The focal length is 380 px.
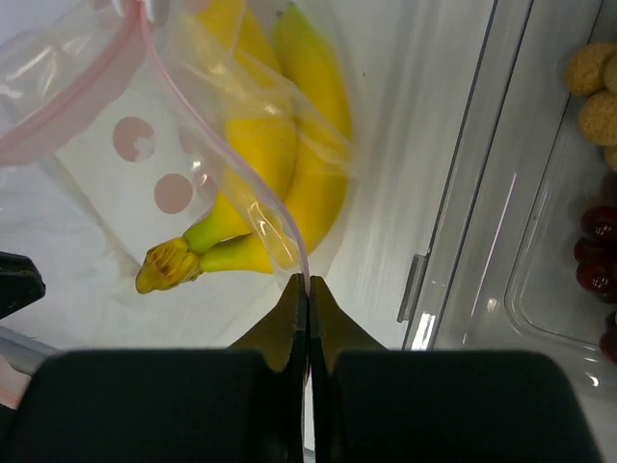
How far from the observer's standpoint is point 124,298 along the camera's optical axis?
1.197 feet

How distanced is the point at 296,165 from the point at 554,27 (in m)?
0.171

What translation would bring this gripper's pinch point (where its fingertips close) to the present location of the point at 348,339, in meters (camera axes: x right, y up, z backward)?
(0.010, -0.004, 0.063)

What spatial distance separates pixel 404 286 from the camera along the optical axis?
10.84 inches

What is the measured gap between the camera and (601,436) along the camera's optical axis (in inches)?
9.96

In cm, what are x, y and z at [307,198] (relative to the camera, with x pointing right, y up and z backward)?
(-0.4, 2.5, -24.9)

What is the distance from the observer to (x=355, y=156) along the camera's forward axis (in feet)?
0.876

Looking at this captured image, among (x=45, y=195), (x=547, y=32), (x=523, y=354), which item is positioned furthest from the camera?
(x=45, y=195)

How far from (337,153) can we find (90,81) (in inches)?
8.62

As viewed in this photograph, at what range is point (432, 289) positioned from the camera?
0.883 ft

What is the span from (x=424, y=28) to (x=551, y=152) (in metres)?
0.110

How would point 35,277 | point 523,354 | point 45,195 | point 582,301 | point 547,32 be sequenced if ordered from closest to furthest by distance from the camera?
point 523,354 < point 35,277 < point 547,32 < point 582,301 < point 45,195

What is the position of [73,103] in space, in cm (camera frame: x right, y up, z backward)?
(-20.3, 11.2, -31.8)

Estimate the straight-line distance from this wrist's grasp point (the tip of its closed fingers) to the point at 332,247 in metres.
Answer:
0.139

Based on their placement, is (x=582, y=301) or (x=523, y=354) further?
(x=582, y=301)

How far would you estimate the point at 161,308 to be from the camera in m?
0.354

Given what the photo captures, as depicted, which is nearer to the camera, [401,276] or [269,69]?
[269,69]

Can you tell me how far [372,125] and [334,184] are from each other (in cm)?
4.8

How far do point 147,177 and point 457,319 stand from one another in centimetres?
27.5

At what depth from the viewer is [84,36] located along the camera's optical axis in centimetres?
30.6

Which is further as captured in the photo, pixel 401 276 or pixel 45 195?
pixel 45 195

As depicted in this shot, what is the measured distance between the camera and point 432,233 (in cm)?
26.1

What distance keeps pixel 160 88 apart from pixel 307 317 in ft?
0.885

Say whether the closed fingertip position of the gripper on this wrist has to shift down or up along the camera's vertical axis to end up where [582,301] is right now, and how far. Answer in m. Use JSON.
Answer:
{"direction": "down", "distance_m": 0.023}

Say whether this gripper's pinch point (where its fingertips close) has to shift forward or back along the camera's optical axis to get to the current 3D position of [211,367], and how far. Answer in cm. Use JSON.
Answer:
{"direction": "back", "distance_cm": 11.5}

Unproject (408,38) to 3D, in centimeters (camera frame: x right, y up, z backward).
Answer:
(6.2, 12.7, -24.1)

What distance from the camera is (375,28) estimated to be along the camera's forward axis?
0.805ft
